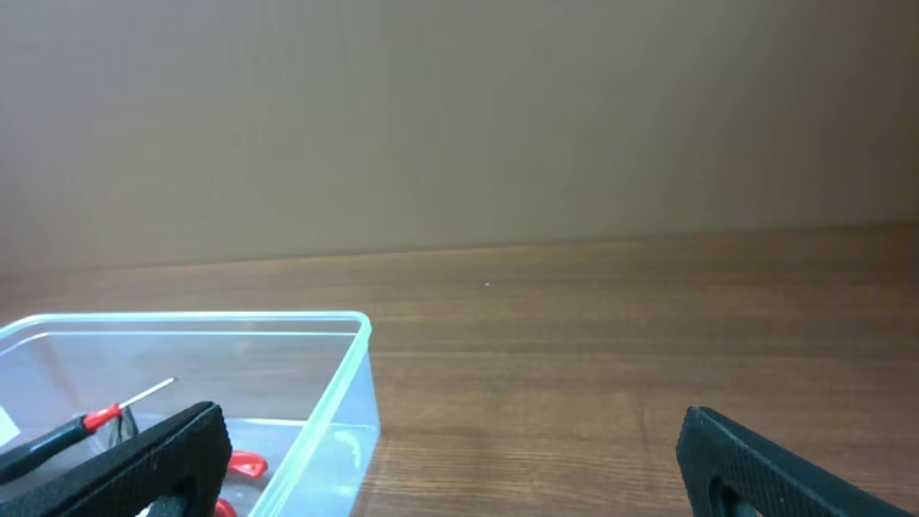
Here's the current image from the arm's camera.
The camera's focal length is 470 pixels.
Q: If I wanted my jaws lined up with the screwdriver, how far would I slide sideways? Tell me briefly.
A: That's 12.3 in to the left.
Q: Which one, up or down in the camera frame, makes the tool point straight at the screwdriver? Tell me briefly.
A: In the picture, down.
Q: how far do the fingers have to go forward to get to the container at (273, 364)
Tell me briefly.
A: Roughly 8.4 in.
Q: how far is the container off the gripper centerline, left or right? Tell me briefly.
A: Estimate: 5.5 in to the left.
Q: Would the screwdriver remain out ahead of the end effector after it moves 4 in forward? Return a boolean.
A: True
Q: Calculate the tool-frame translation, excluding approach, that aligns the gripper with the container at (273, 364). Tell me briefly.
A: It's 5.5 in to the left and 5.9 in down.
